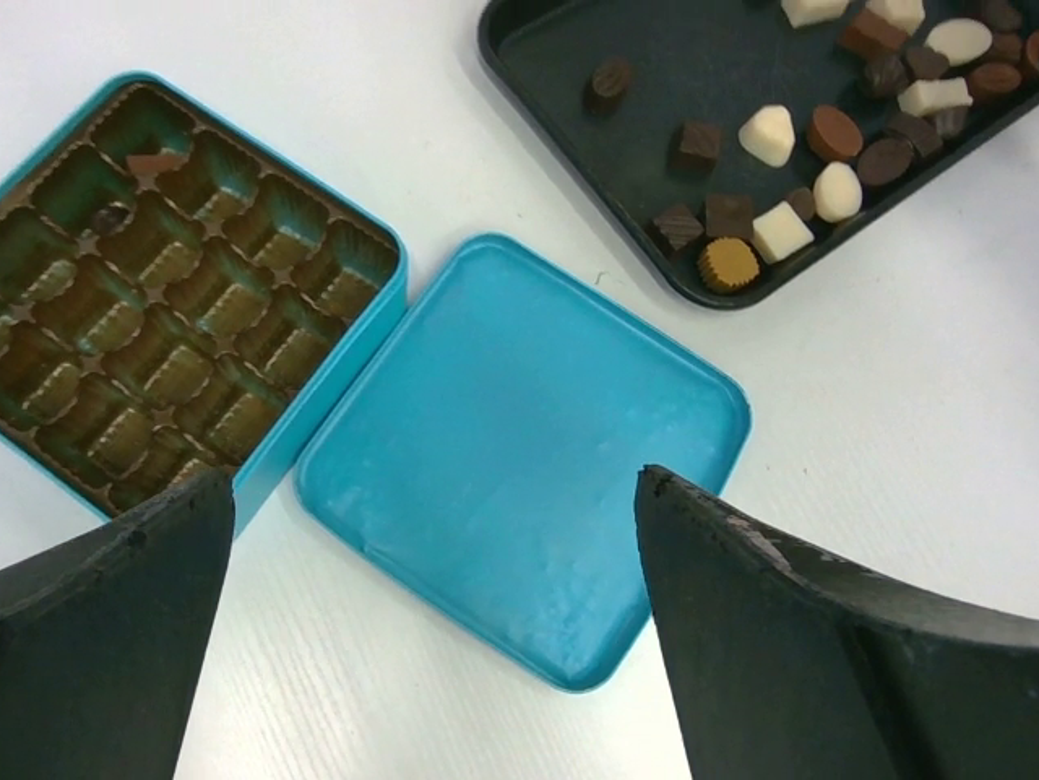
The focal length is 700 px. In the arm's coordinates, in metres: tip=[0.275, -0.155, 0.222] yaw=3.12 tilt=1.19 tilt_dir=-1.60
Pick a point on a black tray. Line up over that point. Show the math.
Black tray: at (719, 57)
Where the gripper would land: (422, 559)
Error right in the image ≈ 0.187 m
Error up in the image ≈ 0.310 m
Image right, in the arm's axes = (cos(yaw), sin(yaw)) = (cos(3.12), sin(3.12)) = (-1.000, 0.022)
Image up, in the arm's axes = (-sin(yaw), cos(yaw)) = (-0.022, -1.000)
Move = error right × image right + error up × image up = 0.187 × (-1.000, 0.022) + 0.310 × (-0.022, -1.000) = (-0.194, -0.306) m
New position = tip + move = (0.275, -0.155) + (-0.194, -0.306) = (0.081, -0.461) m
Length of the move = √((-0.194)² + (-0.306)²) = 0.362 m
Lined up already (within 0.02 m)? 0.362 ≥ 0.02, so no
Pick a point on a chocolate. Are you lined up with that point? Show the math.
Chocolate: at (887, 158)
Where the gripper would land: (422, 559)
Error right in the image ≈ 0.272 m
Error up in the image ≈ 0.228 m
Image right, in the arm's axes = (cos(yaw), sin(yaw)) = (cos(3.12), sin(3.12)) = (-1.000, 0.022)
Image up, in the arm's axes = (-sin(yaw), cos(yaw)) = (-0.022, -1.000)
Move = error right × image right + error up × image up = 0.272 × (-1.000, 0.022) + 0.228 × (-0.022, -1.000) = (-0.277, -0.222) m
New position = tip + move = (0.275, -0.155) + (-0.277, -0.222) = (-0.002, -0.377) m
Length of the move = √((-0.277)² + (-0.222)²) = 0.355 m
Lined up (within 0.02 m)? 0.355 ≥ 0.02, so no
